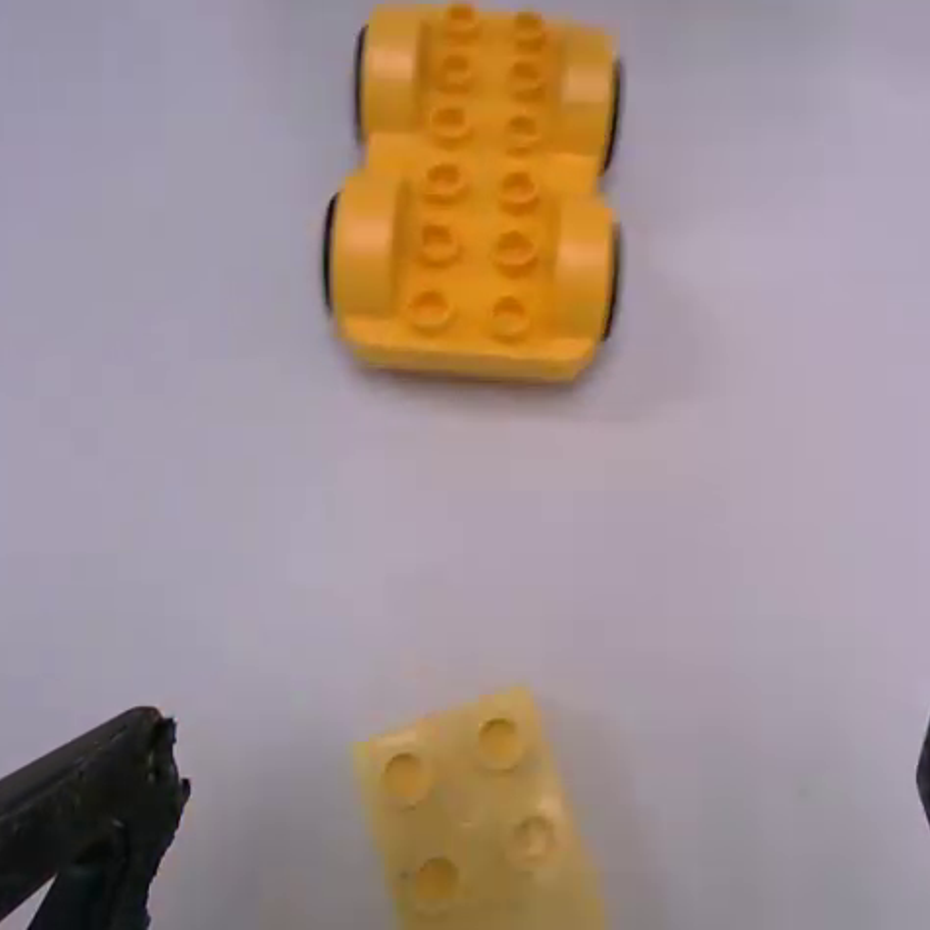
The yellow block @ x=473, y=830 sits 38 millimeters from the gripper's fingertips.
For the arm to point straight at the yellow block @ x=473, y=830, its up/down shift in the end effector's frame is 33 millimeters down.
